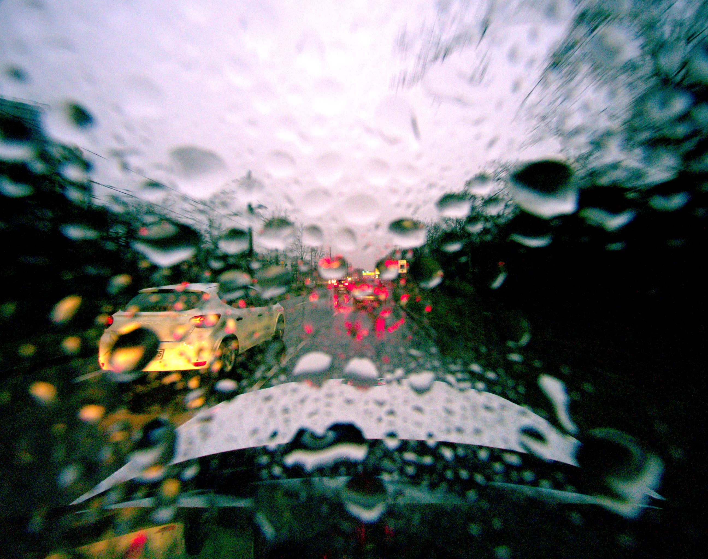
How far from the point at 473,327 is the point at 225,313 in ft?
20.0

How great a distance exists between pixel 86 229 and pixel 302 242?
16.3 m

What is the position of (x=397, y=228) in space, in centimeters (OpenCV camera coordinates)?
(519, -661, 3576)

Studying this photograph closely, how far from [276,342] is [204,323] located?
2.59m

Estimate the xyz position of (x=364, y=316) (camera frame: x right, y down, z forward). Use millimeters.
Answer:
(298, 1948, 13668)

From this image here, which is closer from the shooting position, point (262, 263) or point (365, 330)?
point (365, 330)

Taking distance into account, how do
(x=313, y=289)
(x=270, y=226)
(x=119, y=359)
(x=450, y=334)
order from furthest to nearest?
(x=313, y=289)
(x=270, y=226)
(x=450, y=334)
(x=119, y=359)

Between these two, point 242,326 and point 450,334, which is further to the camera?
point 450,334

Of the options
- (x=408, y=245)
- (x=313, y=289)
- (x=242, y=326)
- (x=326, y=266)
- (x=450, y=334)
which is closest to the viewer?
(x=242, y=326)

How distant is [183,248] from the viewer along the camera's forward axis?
25298 millimetres

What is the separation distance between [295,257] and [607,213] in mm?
24907

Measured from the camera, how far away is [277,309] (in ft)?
21.0

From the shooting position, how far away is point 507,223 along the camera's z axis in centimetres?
1141

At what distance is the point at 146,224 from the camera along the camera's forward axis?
22.5 metres

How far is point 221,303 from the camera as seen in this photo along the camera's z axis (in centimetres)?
396

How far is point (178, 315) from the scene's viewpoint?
11.3 feet

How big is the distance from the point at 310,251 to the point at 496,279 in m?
24.6

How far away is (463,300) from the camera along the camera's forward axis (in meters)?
13.2

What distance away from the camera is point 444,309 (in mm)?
11735

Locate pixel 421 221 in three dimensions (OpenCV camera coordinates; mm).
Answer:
(8286, -7307, 34977)

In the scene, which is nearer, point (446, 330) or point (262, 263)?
point (446, 330)

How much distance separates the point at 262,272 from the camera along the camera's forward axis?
2771cm

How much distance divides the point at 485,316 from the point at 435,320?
1769mm
